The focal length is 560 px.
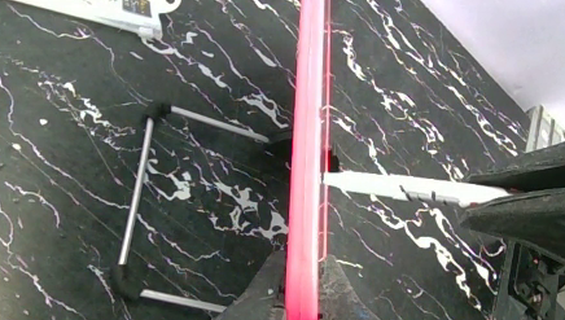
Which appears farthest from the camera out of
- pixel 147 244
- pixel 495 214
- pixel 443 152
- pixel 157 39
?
pixel 443 152

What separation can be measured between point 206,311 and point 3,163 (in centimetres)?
16.0

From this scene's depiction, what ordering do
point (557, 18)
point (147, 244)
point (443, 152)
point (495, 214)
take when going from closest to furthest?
point (495, 214), point (147, 244), point (443, 152), point (557, 18)

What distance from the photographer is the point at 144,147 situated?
41.4 cm

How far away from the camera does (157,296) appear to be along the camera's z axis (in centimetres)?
36.3

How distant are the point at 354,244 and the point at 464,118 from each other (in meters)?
0.310

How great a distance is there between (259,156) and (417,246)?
0.183 metres

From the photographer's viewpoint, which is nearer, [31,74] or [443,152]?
[31,74]

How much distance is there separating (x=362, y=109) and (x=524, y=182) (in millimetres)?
375

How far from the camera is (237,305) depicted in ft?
0.336

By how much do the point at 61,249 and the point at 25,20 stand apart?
0.571 ft

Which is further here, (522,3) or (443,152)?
(522,3)

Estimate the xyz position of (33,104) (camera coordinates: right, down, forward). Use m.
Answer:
(-0.166, -0.037, 0.384)

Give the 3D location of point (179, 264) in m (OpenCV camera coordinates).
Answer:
(-0.071, 0.073, 0.387)

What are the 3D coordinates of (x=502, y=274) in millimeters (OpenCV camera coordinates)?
(238, 123, 587)

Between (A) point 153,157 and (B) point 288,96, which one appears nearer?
(A) point 153,157

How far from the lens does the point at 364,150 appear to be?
55.9cm

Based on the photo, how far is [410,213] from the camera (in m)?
0.552

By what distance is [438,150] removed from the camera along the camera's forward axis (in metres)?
0.636

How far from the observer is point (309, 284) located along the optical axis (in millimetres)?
108

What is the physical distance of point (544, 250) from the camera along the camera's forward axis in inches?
8.79

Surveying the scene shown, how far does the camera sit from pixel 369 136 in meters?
0.574
